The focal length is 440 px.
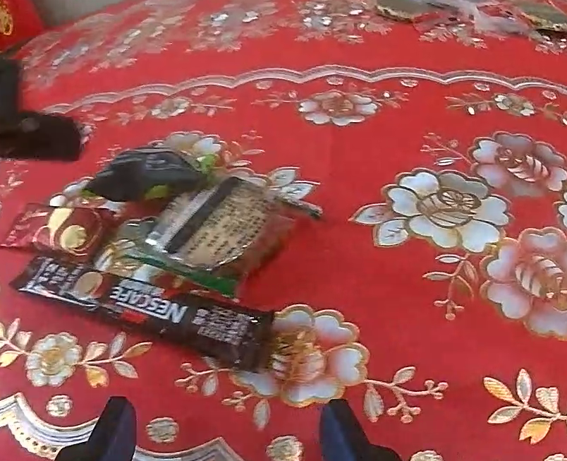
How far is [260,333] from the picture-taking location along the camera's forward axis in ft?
0.52

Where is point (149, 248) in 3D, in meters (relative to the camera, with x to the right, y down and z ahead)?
(-0.057, 0.007, 0.180)

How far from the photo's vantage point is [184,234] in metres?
0.18

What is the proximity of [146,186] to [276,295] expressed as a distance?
7.7cm

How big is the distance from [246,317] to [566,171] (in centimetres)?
19.1

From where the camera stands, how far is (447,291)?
168 mm

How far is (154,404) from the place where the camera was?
152 mm

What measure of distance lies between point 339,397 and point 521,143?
18.0 centimetres

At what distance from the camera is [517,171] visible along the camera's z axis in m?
0.21

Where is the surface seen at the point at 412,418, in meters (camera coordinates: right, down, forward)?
(0.047, 0.063, 0.136)

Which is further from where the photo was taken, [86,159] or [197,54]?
[197,54]

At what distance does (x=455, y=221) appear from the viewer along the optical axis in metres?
0.19

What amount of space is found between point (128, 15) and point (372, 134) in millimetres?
428

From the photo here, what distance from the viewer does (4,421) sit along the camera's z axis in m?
0.15

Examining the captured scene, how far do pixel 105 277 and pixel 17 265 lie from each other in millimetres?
78

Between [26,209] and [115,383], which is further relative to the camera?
[26,209]

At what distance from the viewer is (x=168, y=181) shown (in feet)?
0.63

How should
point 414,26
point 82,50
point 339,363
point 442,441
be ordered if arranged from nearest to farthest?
point 442,441
point 339,363
point 414,26
point 82,50

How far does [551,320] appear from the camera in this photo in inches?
5.95

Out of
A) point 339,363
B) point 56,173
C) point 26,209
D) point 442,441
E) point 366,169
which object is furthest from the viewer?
point 56,173

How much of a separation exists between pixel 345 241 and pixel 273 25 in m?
0.27

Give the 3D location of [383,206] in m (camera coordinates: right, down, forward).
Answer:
(0.047, -0.012, 0.203)

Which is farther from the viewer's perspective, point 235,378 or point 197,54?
point 197,54
